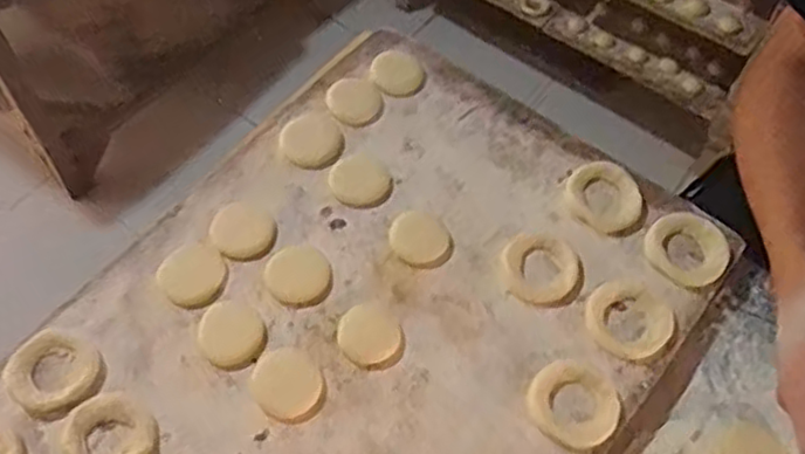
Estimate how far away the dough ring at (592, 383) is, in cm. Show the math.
Edges: (535, 375), (613, 433)
Real size ≈ 7.6 cm
Apparent size = √((613 - 535)² + (433 - 375)²) = 97 px
Focal length ≈ 770 px
Depth = focal length · real size / apparent size = 770 · 7.6 / 97 = 60.3 cm
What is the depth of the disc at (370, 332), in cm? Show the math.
Edges: (336, 336), (403, 336)
Real size ≈ 5.6 cm
Apparent size = 403 - 336 = 67 px
Depth = focal length · real size / apparent size = 770 · 5.6 / 67 = 64.4 cm
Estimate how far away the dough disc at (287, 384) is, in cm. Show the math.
Edges: (249, 385), (325, 385)
Real size ≈ 6.2 cm
Apparent size = 325 - 249 = 76 px
Depth = focal length · real size / apparent size = 770 · 6.2 / 76 = 62.8 cm
